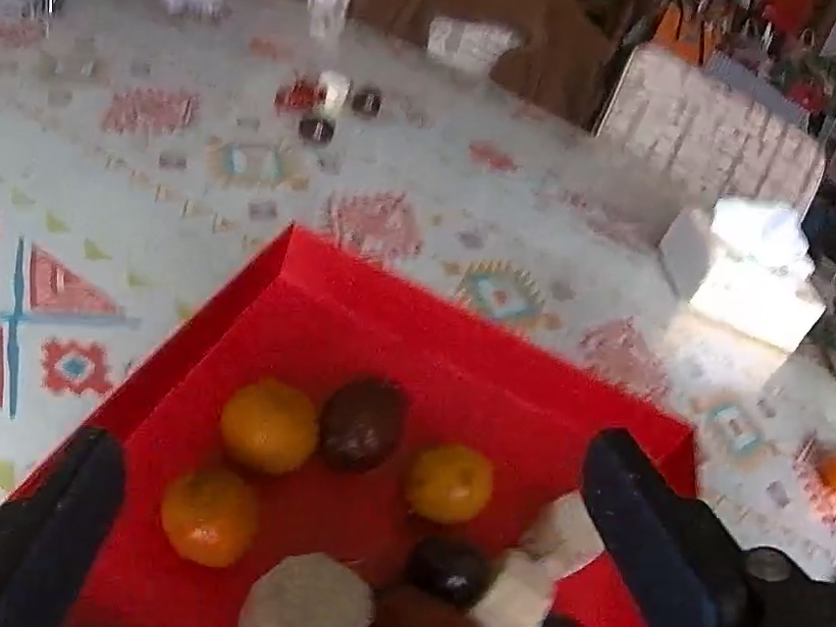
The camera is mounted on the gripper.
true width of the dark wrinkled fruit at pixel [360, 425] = 0.032 m.
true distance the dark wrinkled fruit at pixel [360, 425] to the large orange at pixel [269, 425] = 0.036 m.
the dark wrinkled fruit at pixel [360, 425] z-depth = 0.232 m.
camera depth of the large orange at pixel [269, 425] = 0.215 m.
